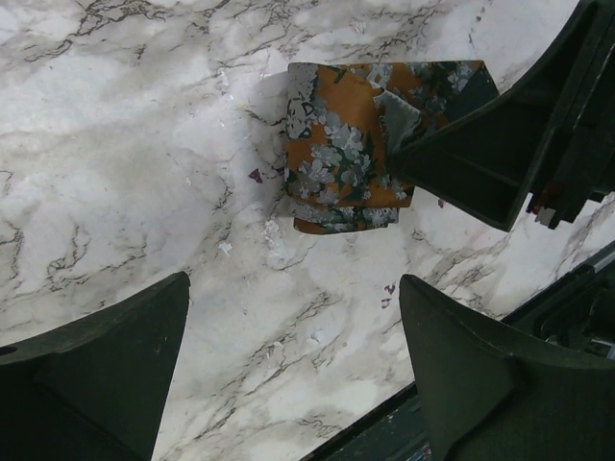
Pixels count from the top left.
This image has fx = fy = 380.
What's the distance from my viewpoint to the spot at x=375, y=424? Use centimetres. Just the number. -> 31.2
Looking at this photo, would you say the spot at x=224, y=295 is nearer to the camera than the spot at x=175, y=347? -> no
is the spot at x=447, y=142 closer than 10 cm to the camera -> no
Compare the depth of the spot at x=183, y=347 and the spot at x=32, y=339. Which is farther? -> spot at x=183, y=347
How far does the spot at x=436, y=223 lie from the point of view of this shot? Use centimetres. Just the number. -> 29.7
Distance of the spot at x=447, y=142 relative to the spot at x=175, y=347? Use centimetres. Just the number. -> 16.5
